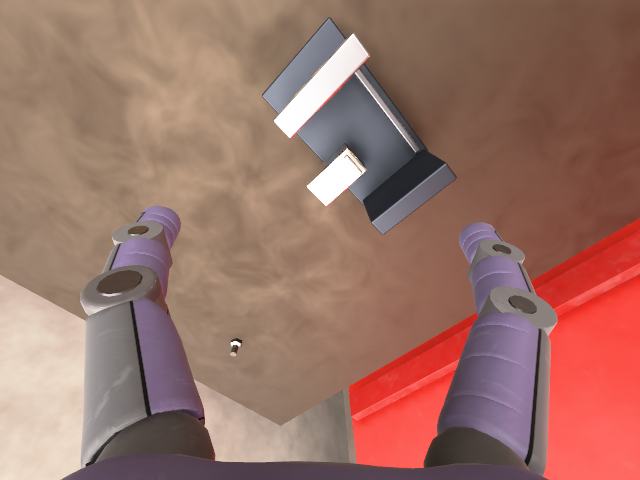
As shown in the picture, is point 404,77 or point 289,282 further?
point 289,282

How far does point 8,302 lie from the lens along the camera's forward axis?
2.571 ft

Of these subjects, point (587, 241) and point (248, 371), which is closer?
point (587, 241)

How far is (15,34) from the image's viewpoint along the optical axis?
24.3 cm

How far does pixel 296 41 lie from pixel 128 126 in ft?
0.59

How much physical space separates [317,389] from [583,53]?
1.761ft

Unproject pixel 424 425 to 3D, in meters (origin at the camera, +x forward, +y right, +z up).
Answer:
(0.708, 0.260, -0.461)

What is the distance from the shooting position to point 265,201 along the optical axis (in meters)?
0.32

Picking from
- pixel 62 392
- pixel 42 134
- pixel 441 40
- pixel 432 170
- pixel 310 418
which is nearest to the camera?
pixel 432 170

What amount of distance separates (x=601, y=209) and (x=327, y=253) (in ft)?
1.06

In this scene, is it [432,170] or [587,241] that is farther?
[587,241]

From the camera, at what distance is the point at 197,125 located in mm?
280

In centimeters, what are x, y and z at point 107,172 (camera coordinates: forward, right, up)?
(30.1, -22.5, 7.1)

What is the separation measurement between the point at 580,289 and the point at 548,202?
1.539 feet

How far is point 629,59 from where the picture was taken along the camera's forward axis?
10.16 inches

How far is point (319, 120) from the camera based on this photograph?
0.831ft

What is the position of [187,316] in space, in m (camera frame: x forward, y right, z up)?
(0.401, -0.186, -0.108)

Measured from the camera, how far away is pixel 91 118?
10.85 inches

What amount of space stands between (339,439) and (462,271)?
1.41 metres

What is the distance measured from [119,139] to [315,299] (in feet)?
0.94

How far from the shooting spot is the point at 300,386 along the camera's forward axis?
0.48 metres

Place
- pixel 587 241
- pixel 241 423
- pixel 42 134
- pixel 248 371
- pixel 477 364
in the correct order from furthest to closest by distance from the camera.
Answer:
pixel 241 423
pixel 248 371
pixel 587 241
pixel 42 134
pixel 477 364

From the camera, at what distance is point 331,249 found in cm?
35.1
